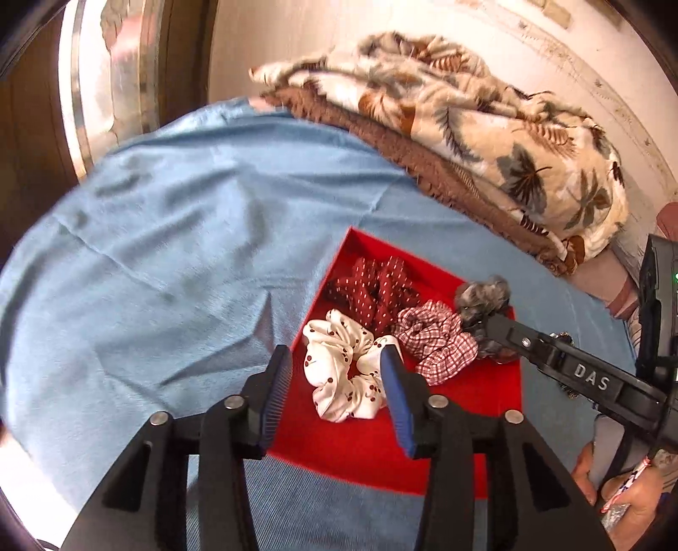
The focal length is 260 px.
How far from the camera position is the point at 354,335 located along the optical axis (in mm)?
204

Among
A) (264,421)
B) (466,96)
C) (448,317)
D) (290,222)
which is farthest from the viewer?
(466,96)

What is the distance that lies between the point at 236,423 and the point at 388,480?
16.2cm

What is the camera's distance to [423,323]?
0.23 m

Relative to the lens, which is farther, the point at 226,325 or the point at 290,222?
the point at 290,222

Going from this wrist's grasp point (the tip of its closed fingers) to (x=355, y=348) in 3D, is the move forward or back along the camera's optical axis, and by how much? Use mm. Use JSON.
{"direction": "forward", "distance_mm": 69}

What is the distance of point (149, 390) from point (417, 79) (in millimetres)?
635

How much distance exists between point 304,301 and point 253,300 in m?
0.05

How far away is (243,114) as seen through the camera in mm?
446

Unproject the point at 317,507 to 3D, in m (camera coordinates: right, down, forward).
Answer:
(-0.014, 0.162, 0.136)

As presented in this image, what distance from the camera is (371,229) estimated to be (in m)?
0.34

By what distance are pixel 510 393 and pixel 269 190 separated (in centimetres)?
39.1

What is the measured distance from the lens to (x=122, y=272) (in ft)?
0.67

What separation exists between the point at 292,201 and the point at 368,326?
0.21 metres

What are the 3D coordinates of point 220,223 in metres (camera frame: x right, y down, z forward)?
(-0.137, -0.071, 0.279)

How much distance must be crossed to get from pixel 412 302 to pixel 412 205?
9.52 inches

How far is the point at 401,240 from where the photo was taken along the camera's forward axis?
0.35 meters

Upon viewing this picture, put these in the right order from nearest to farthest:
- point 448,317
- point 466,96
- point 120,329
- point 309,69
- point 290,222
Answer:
point 120,329
point 448,317
point 290,222
point 466,96
point 309,69

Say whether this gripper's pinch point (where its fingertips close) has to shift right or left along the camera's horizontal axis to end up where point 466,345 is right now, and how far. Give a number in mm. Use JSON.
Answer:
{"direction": "right", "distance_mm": 122}

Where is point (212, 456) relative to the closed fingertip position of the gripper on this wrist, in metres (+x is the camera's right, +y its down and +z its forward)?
(-0.032, 0.010, -0.080)

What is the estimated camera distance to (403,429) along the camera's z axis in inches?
2.84

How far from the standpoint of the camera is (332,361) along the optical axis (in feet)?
0.56

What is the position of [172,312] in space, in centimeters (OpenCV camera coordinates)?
(-14.8, 2.6, 20.1)

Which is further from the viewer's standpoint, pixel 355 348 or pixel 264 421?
pixel 355 348

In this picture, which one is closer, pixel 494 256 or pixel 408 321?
pixel 408 321

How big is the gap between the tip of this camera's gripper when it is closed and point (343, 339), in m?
0.07

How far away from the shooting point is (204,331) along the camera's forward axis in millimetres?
200
